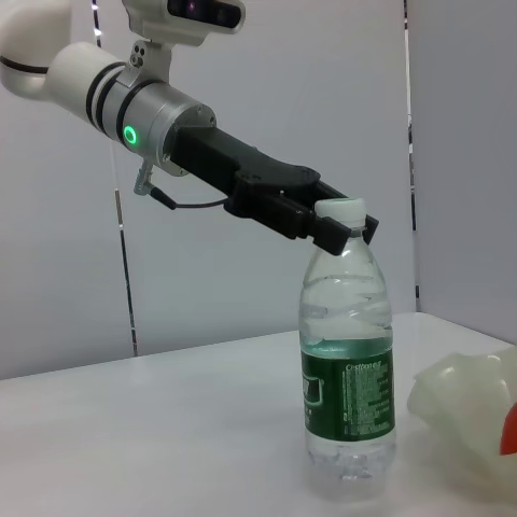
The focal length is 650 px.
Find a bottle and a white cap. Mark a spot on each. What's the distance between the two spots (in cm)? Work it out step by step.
Bottle: pixel (347, 358), depth ≈ 42.3 cm
White cap: pixel (349, 212), depth ≈ 42.5 cm
Gap in the image plane ≈ 9.5 cm
Depth gap = 42.5 − 42.3 = 0.2 cm
Straight-line distance = √(gap in the image plane² + depth gap²) = √(9.5² + 0.2²) = 9.5 cm
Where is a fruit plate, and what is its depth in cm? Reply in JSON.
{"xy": [464, 395], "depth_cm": 52.7}
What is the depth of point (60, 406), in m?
0.67
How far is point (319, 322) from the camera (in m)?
0.43
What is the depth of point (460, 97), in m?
0.79
